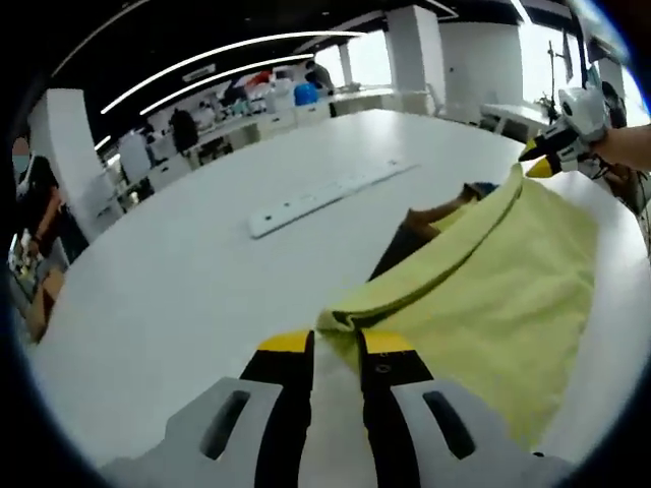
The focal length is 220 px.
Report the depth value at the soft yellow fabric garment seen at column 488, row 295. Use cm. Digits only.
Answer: 13.0
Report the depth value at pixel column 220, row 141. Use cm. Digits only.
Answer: 380.4
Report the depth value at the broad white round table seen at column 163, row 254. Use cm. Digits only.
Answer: 26.3
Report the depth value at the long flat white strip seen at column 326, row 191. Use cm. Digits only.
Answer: 30.7
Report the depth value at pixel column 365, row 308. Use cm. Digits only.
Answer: 12.9
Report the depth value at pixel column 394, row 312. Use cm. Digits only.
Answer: 13.7
